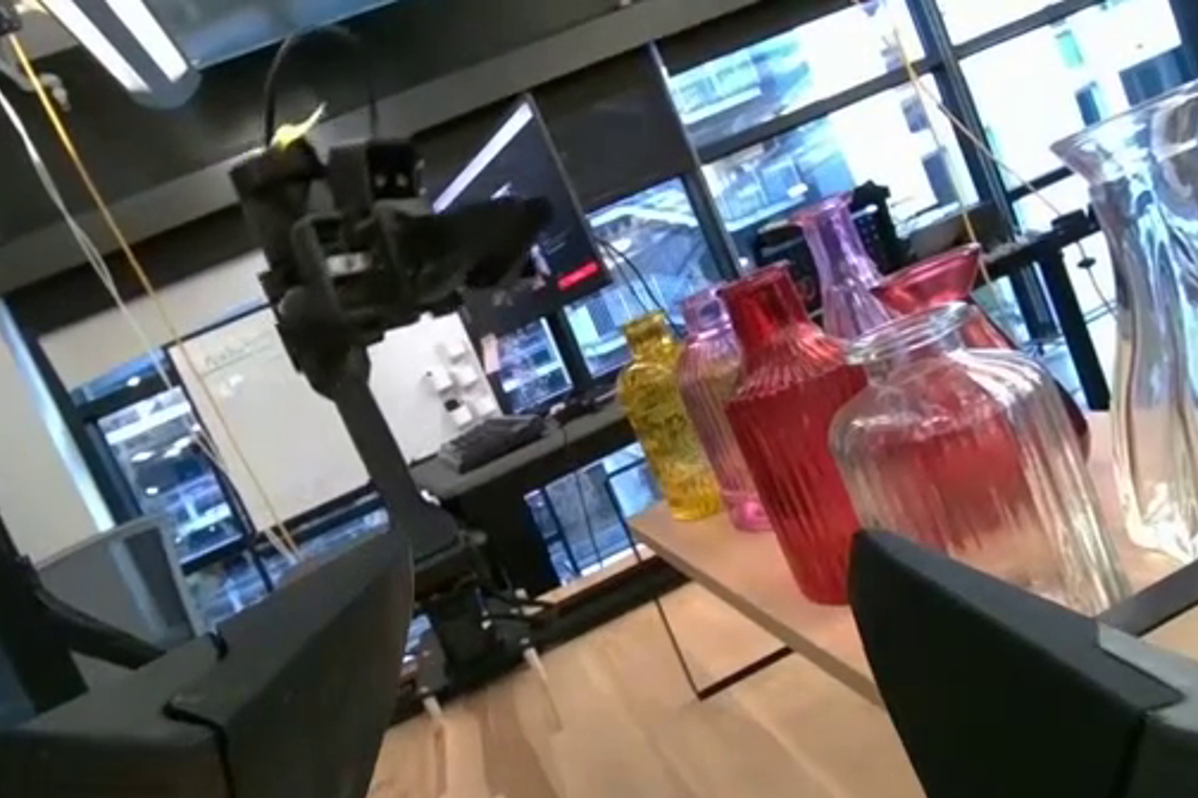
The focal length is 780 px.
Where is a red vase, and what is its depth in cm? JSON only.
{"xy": [799, 384], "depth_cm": 28.7}
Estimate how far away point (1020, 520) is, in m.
0.205
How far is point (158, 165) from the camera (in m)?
3.363
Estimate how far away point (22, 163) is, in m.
3.315
